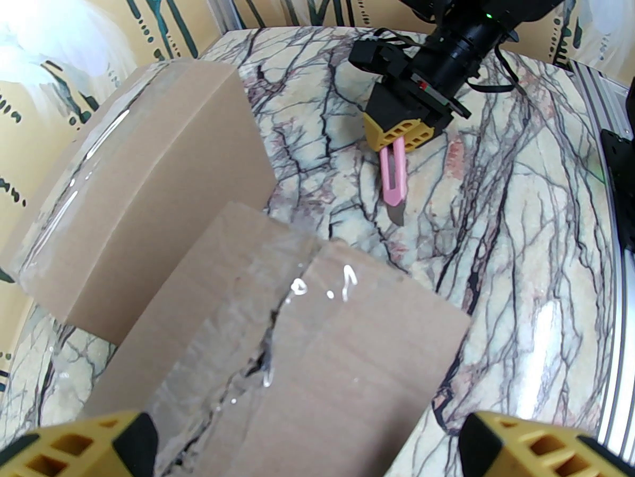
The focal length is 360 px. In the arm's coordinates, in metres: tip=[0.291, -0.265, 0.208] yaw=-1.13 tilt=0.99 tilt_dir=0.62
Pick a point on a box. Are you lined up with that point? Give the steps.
Box: pixel (173, 148)
Where the gripper would land if it went straight down: (312, 427)
Offset right in the picture ~ -0.093 m
Offset up in the picture ~ 0.170 m
Picture right, in the arm's axes = (cos(yaw), sin(yaw)) = (cos(-1.13), sin(-1.13)) = (0.427, -0.904)
Picture up, in the arm's axes = (-sin(yaw), cos(yaw)) = (0.904, 0.427)
Move = offset right * picture right + offset up * picture up = -0.093 * (0.427, -0.904) + 0.170 * (0.904, 0.427) = (0.114, 0.157) m
Goal = tip + move = (0.291, -0.265) + (0.114, 0.157) = (0.405, -0.108) m
Distance to move = sqrt(0.114**2 + 0.157**2) = 0.194 m
Lined up (within 0.02 m)? 0.194 >= 0.02, so no
